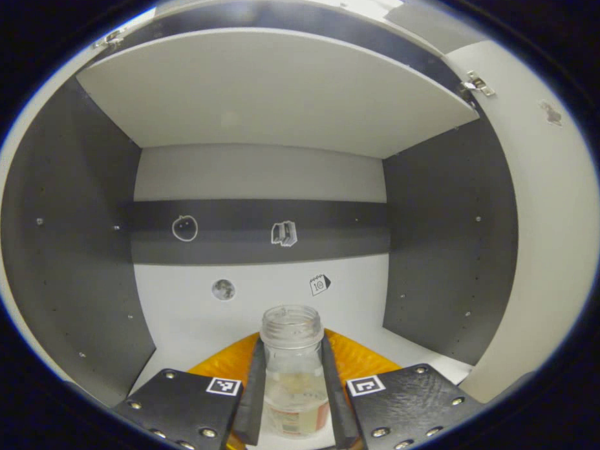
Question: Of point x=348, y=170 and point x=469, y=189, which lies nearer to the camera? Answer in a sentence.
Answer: Point x=469, y=189 sits closer.

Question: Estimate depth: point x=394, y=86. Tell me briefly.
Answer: 17.2 centimeters or so.

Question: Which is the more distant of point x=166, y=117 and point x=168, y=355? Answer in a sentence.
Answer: Point x=168, y=355 is further away.

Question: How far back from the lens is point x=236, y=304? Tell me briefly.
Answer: Around 32.6 centimeters.

